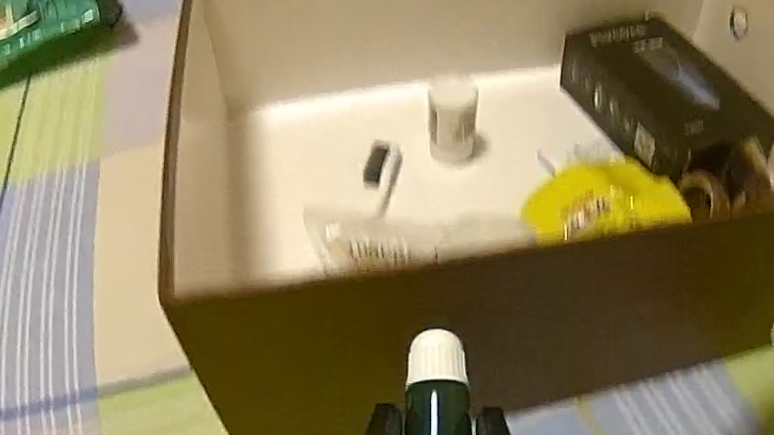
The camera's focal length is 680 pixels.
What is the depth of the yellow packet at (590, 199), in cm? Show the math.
Real size ≈ 8.3 cm
Opposite edges: (522, 208), (676, 189)
Size in the image = √((676 - 522)² + (208 - 189)²) = 155 px
Depth = focal length · real size / size in the image = 680 · 8.3 / 155 = 36.4 cm
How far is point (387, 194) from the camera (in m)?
0.378
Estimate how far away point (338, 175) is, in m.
0.388
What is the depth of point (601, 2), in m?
0.422
